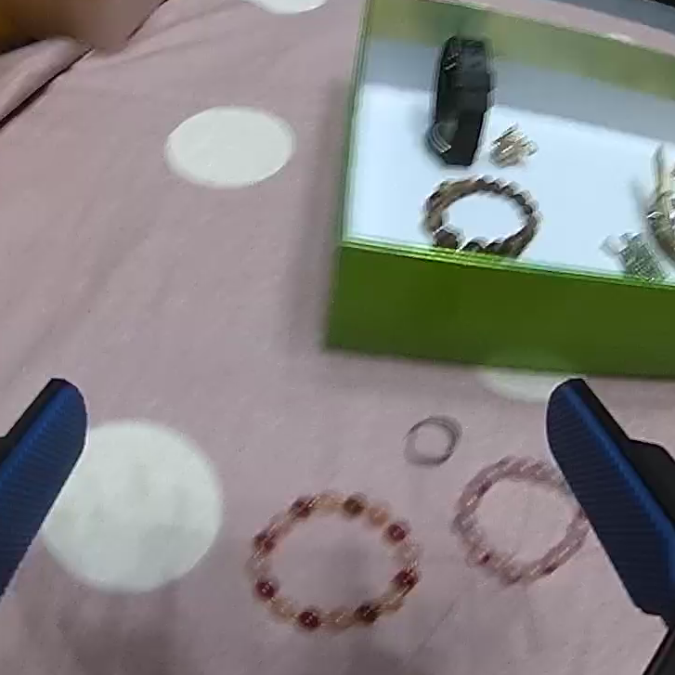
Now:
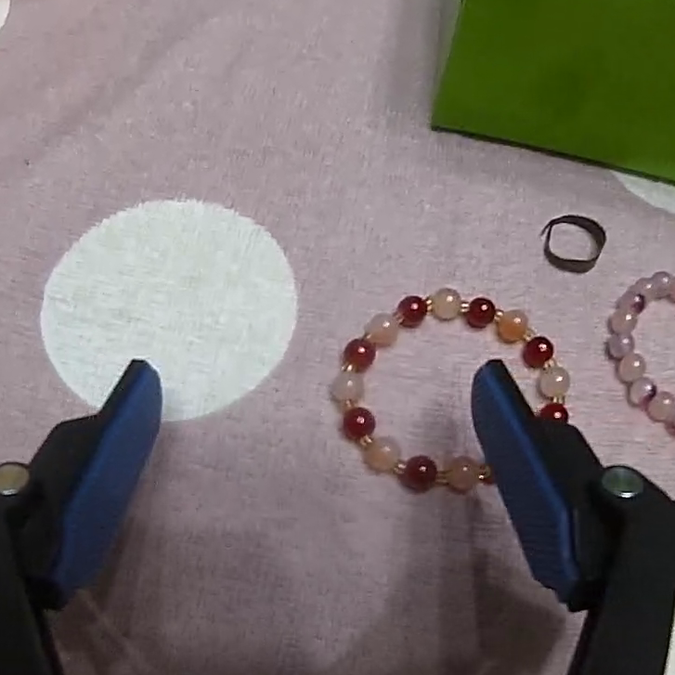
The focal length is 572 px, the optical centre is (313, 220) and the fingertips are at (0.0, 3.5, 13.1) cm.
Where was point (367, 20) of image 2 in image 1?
[274, 233]
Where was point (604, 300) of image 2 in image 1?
[456, 484]
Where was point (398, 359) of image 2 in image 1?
[294, 541]
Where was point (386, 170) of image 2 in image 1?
[286, 390]
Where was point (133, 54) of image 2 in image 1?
[80, 277]
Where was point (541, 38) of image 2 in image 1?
[402, 301]
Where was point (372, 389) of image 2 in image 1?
[276, 564]
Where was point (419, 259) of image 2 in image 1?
[310, 464]
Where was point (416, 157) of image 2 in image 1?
[310, 376]
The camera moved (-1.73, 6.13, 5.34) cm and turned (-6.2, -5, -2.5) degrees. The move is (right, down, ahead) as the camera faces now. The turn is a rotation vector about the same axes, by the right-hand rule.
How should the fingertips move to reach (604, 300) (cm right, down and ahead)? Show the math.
Same point in image 1: (456, 484)
Lens distortion: too large to triangulate
Depth by eye ~ 15.6 cm
Right of the camera ~ 8.8 cm
Down from the camera ~ 2.4 cm
Offset = (right, down, depth) - fingertips = (8.8, 2.4, 15.6) - (0.0, 3.5, 13.1) = (8.8, -1.1, 2.5) cm
Between the fingers? no
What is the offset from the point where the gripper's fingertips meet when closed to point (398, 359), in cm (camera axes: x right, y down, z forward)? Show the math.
Same point in image 1: (294, 541)
Lens distortion: too large to triangulate
Depth by eye ~ 14.5 cm
Right of the camera = (x - centre x) * depth / focal length = (398 - 313) * 14.5 / 572 = 2.2 cm
Down from the camera = (y - centre y) * depth / focal length = (359 - 220) * 14.5 / 572 = 3.5 cm
Offset = (right, down, depth) - fingertips = (2.2, 3.5, 14.5) - (0.0, 3.5, 13.1) = (2.2, 0.0, 1.4) cm
Between the fingers? maybe
